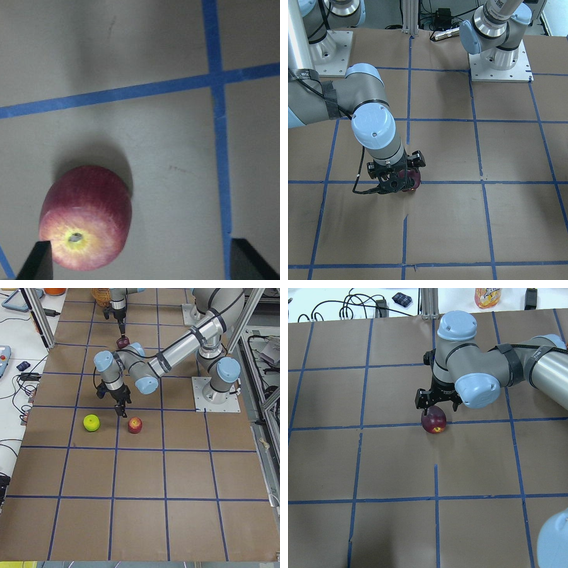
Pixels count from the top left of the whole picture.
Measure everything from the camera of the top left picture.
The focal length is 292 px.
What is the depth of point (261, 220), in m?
0.263
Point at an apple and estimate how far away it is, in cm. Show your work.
Location: (86, 219)
Edge pixels: (73, 269), (99, 166)
Size in the image = sqrt((99 - 73)**2 + (269 - 166)**2) = 106 px
Physical size ~ 8.2 cm
Distance = focal length * physical size / size in the image = 292 * 8.2 / 106 = 22.6 cm
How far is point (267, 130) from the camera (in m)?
0.226
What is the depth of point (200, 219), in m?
0.268
